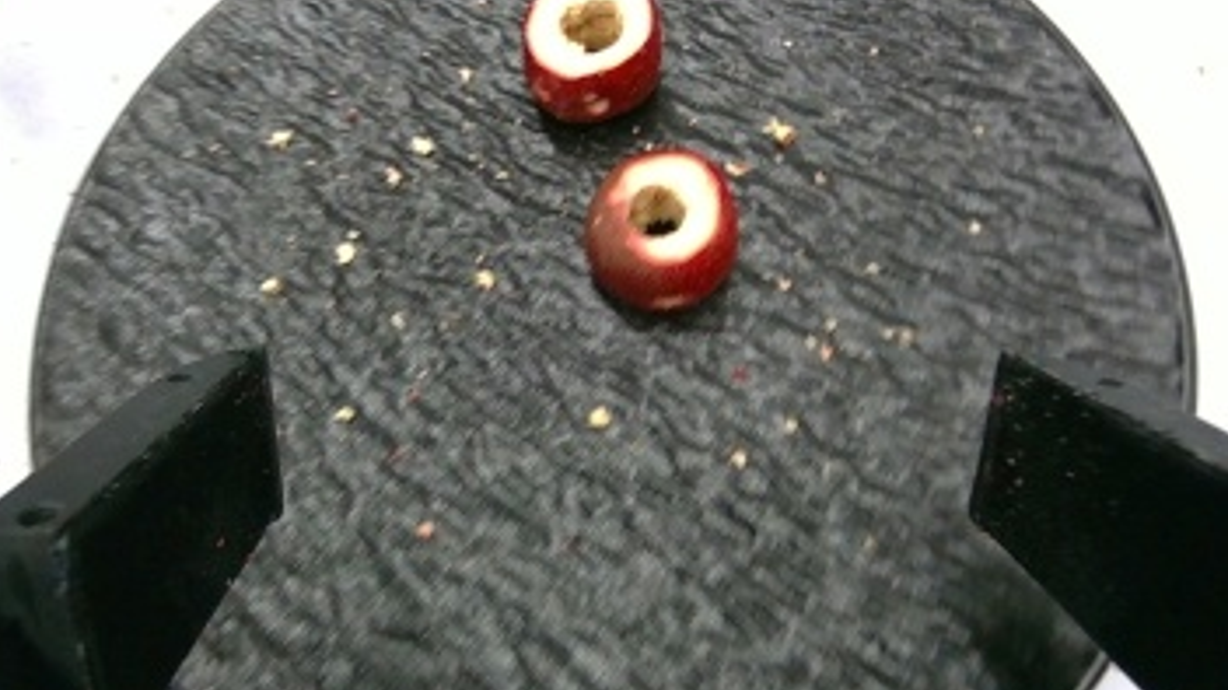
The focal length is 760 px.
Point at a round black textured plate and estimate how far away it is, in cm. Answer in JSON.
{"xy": [711, 572], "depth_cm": 12.6}
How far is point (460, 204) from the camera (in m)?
0.162
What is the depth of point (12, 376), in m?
0.172
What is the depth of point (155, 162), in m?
0.164
